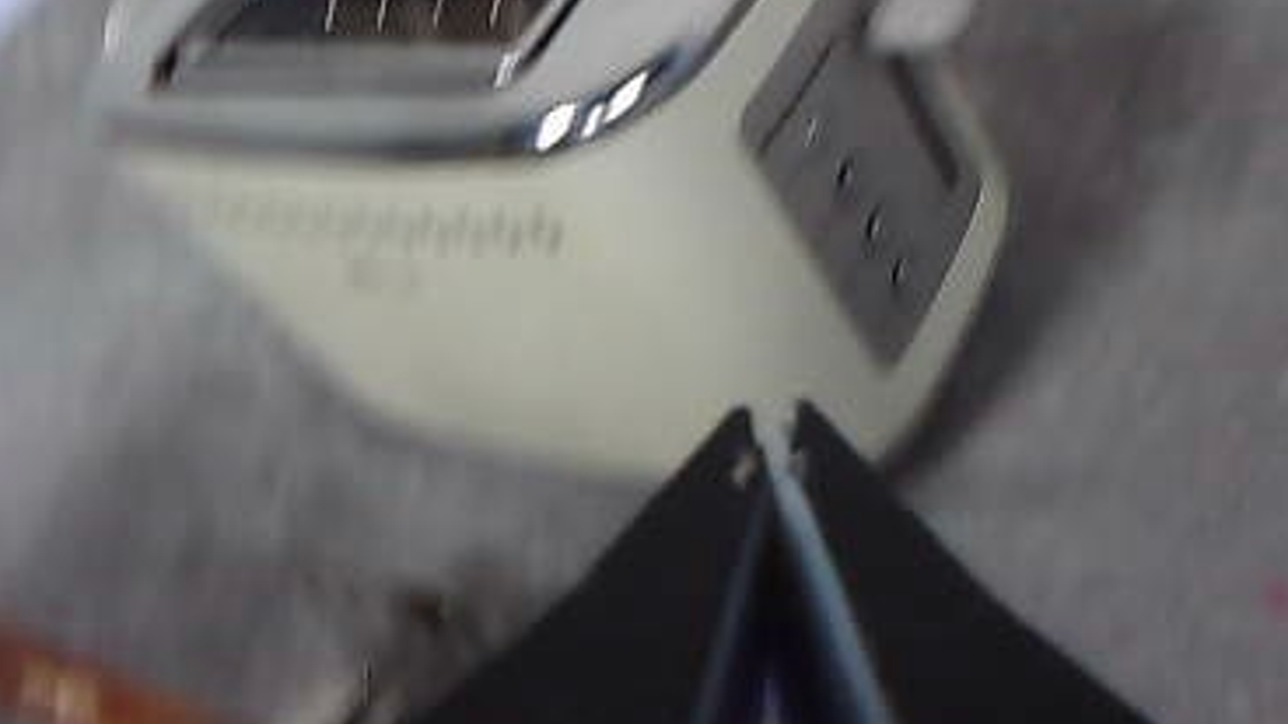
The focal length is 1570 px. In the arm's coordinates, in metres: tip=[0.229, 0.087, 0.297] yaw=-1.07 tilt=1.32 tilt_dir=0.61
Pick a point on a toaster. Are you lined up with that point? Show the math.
Toaster: pixel (561, 113)
Spot straight below the gripper: below the image
Error right in the image: about -0.094 m
Error up in the image: about 0.228 m
Image right, in the arm's axes = (cos(yaw), sin(yaw)) = (cos(-1.07), sin(-1.07)) = (0.480, -0.877)
Image up, in the arm's axes = (-sin(yaw), cos(yaw)) = (0.877, 0.480)
Move = error right * image right + error up * image up = -0.094 * (0.480, -0.877) + 0.228 * (0.877, 0.480) = (0.155, 0.192) m
Goal = tip + move = (0.229, 0.087) + (0.155, 0.192) = (0.384, 0.279) m
Length of the move = sqrt(0.155^2 + 0.192^2) = 0.247 m
Lined up (within 0.02 m)? 0.247 >= 0.02, so no
